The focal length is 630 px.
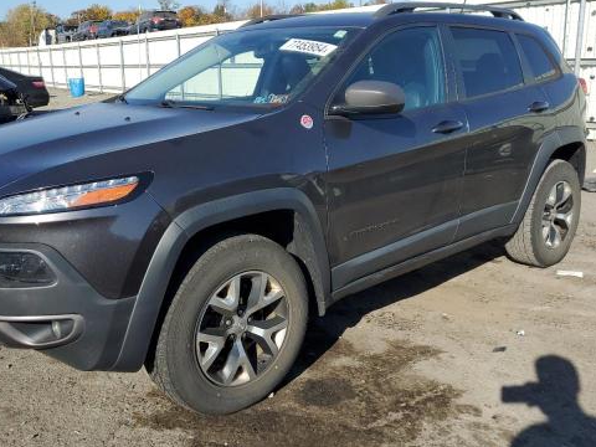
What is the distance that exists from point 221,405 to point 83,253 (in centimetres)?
100

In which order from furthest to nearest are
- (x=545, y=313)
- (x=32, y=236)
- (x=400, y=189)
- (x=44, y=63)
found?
(x=44, y=63), (x=545, y=313), (x=400, y=189), (x=32, y=236)

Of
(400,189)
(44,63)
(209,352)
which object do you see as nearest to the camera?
(209,352)

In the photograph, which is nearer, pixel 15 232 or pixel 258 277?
pixel 15 232

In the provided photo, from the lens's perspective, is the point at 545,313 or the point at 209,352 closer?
the point at 209,352

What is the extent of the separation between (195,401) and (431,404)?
1151mm

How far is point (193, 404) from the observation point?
2.79m

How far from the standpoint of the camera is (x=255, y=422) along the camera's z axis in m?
2.93

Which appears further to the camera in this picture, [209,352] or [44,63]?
[44,63]

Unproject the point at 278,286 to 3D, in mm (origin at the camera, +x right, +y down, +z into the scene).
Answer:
(-92, 297, 2991)

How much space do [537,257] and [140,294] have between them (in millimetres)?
3460

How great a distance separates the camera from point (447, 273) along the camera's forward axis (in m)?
5.01

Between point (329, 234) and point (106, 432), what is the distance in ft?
4.56

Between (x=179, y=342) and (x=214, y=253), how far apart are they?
1.31 feet

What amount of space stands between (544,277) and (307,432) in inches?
111

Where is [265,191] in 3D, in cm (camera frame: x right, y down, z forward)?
(-15, -14, 281)

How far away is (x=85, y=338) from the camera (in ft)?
8.02

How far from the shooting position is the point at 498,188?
13.9 feet

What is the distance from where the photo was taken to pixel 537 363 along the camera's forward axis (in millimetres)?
3543

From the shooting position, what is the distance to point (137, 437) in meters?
2.79

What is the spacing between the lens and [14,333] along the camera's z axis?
2438 millimetres

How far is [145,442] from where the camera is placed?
9.06 ft

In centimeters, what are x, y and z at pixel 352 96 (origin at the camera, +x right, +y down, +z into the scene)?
(26, -62, 310)
